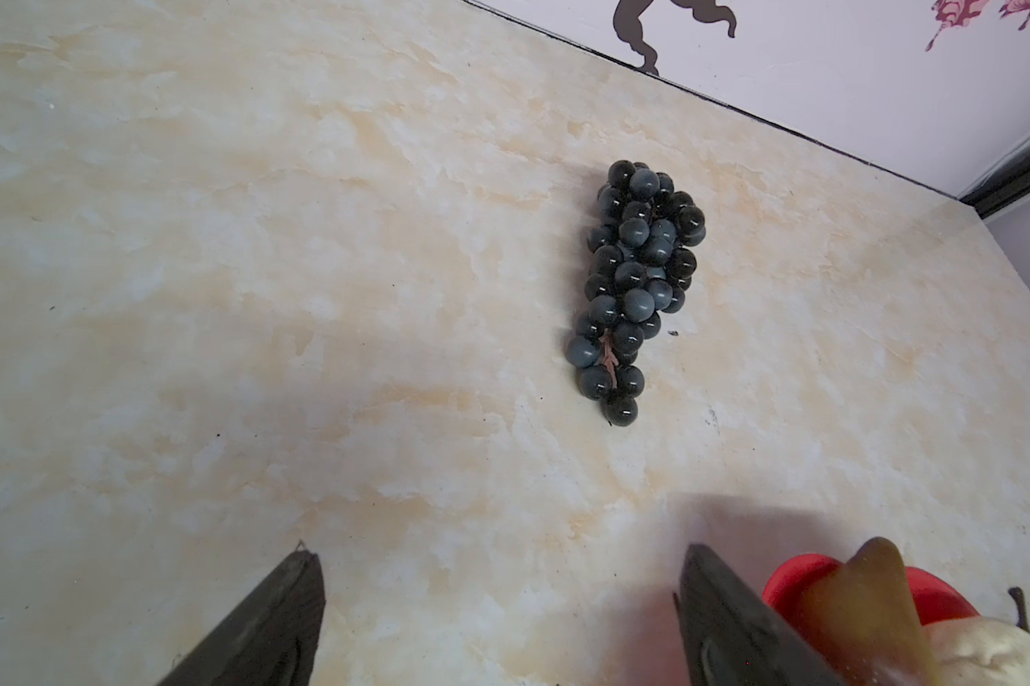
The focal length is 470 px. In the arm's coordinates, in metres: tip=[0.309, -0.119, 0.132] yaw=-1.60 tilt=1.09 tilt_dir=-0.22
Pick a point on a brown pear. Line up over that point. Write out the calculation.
Brown pear: at (868, 622)
Spot straight below the gripper: (392, 610)
Offset right in the image ≈ 0.180 m
Offset up in the image ≈ -0.004 m
Image right, in the arm's axes = (cos(yaw), sin(yaw)) = (cos(-1.60), sin(-1.60)) = (-0.029, -1.000)
Image up, in the arm's axes = (-sin(yaw), cos(yaw)) = (1.000, -0.029)
Move = offset right * image right + offset up * image up = 0.180 * (-0.029, -1.000) + (-0.004) * (1.000, -0.029) = (-0.009, -0.180) m
Target = tip + move = (0.309, -0.119) + (-0.009, -0.180) = (0.300, -0.299) m
Distance to move = sqrt((-0.009)^2 + (-0.180)^2) = 0.180 m
Lined up already (within 0.02 m)? 0.180 >= 0.02, so no
